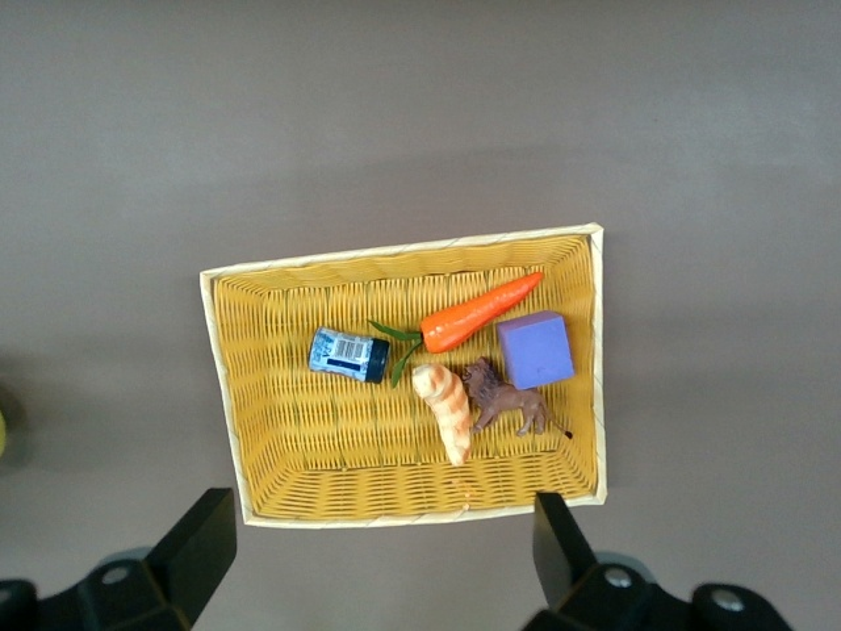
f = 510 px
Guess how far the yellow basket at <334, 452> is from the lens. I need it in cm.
The depth is 58.2 centimeters.
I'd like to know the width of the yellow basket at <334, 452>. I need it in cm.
Close to 37.9 centimeters.
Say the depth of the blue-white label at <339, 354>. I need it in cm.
Roughly 51.8 centimeters from the viewpoint.
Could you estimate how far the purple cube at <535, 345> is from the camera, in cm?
It's about 49.6 centimeters away.
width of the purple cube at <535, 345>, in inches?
Just about 2.5 inches.
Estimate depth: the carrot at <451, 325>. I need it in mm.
I'd estimate 521 millimeters.
